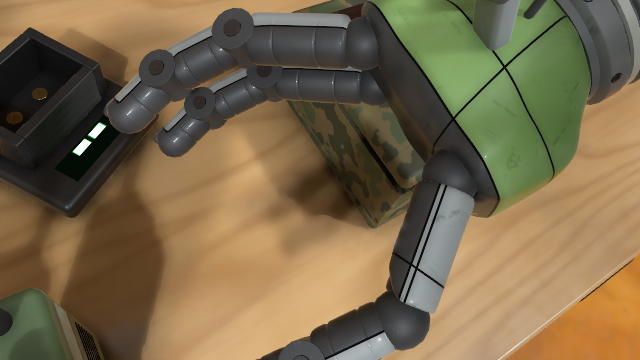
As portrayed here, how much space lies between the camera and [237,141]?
375 millimetres

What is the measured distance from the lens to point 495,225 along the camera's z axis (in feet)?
1.273

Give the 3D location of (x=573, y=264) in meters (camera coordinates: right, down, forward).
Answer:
(0.202, 0.067, 0.386)

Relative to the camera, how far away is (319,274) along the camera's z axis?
340 mm

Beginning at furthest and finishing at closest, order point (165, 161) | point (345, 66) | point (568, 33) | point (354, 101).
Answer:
point (165, 161)
point (354, 101)
point (345, 66)
point (568, 33)

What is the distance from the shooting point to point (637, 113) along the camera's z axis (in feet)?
1.579

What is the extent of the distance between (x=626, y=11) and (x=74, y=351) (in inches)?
9.57

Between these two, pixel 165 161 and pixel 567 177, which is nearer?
pixel 165 161

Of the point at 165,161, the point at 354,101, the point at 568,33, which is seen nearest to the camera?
the point at 568,33

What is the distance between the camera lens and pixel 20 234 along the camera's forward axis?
0.312 meters

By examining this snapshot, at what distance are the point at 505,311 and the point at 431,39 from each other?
26.3 cm

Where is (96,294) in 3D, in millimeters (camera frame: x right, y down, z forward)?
(-141, 72, 305)

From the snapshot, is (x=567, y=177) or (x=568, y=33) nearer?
(x=568, y=33)

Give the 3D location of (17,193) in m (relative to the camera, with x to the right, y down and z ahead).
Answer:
(-0.202, 0.009, 0.323)

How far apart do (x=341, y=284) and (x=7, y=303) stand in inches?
8.08

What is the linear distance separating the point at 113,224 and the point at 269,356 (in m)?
0.209

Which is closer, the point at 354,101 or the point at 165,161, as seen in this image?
the point at 354,101

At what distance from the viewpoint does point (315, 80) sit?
0.214 m

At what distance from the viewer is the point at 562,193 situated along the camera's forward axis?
416mm

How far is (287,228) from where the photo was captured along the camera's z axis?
0.351 m

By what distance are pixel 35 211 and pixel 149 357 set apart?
12.4 centimetres

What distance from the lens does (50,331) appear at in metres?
0.189

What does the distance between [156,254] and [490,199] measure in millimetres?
238
